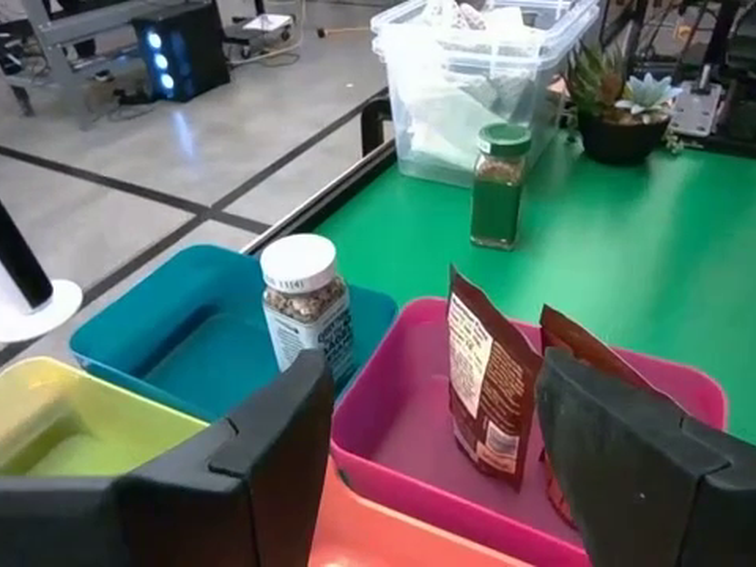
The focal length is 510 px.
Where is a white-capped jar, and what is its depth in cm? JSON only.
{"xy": [306, 298], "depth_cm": 30.3}
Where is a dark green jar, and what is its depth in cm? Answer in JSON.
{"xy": [504, 139], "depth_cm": 42.4}
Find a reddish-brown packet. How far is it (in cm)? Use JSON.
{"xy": [495, 359], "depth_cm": 24.8}
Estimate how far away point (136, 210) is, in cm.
219.8
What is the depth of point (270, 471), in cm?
6.4
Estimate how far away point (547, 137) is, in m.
0.628
